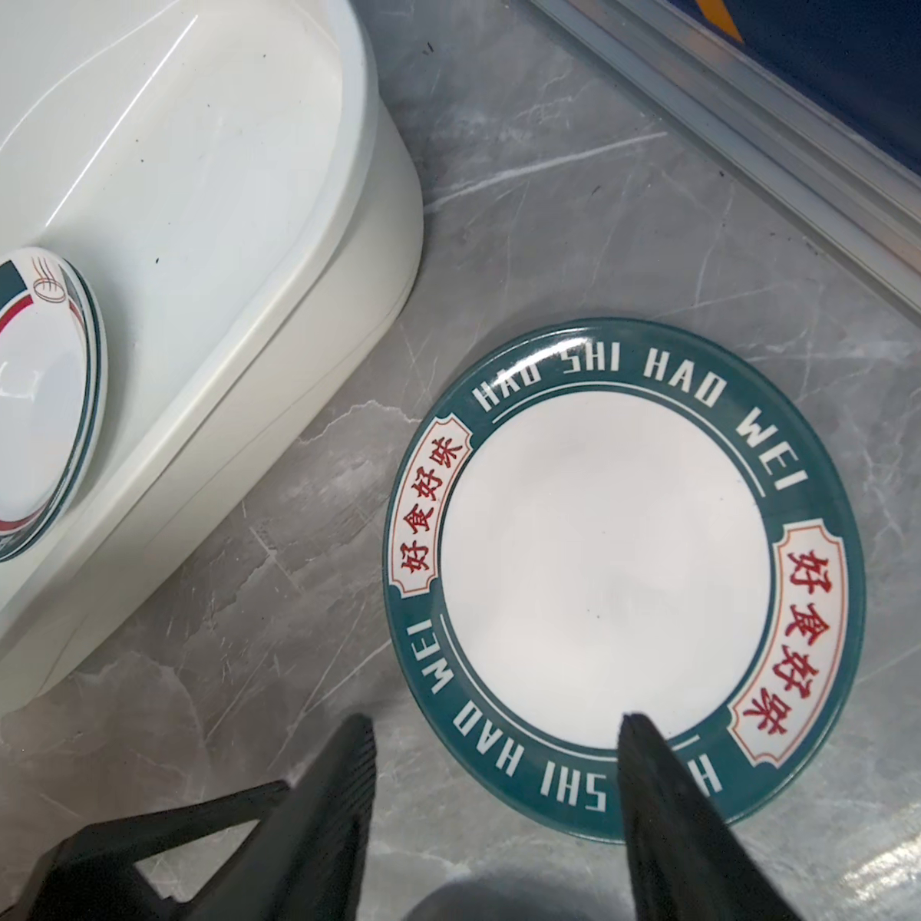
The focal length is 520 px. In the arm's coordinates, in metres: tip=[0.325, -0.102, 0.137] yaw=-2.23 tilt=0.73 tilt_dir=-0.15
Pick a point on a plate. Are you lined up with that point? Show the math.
Plate: pixel (622, 542)
Where the gripper would land, going straight down: (614, 626)
Error right in the image ≈ 0.005 m
Error up in the image ≈ 0.030 m
Image right, in the arm's axes = (cos(yaw), sin(yaw)) = (cos(-2.23), sin(-2.23)) = (-0.612, -0.790)
Image up, in the arm's axes = (-sin(yaw), cos(yaw)) = (0.790, -0.612)
Move = error right × image right + error up × image up = 0.005 × (-0.612, -0.790) + 0.030 × (0.790, -0.612) = (0.021, -0.022) m
Goal = tip + move = (0.325, -0.102) + (0.021, -0.022) = (0.346, -0.124) m
Distance to move = √(0.021² + (-0.022)²) = 0.030 m
Lined up (within 0.02 m)? 0.030 ≥ 0.02, so no
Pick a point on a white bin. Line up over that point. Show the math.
White bin: pixel (176, 142)
Where the gripper would land, going straight down: (614, 626)
Error right in the image ≈ -0.279 m
Error up in the image ≈ 0.280 m
Image right, in the arm's axes = (cos(yaw), sin(yaw)) = (cos(-2.23), sin(-2.23)) = (-0.612, -0.790)
Image up, in the arm's axes = (-sin(yaw), cos(yaw)) = (0.790, -0.612)
Move = error right × image right + error up × image up = -0.279 × (-0.612, -0.790) + 0.280 × (0.790, -0.612) = (0.392, 0.049) m
Goal = tip + move = (0.325, -0.102) + (0.392, 0.049) = (0.717, -0.053) m
Distance to move = √(0.392² + 0.049²) = 0.395 m
Lined up to begin with (within 0.02 m)? 0.395 ≥ 0.02, so no
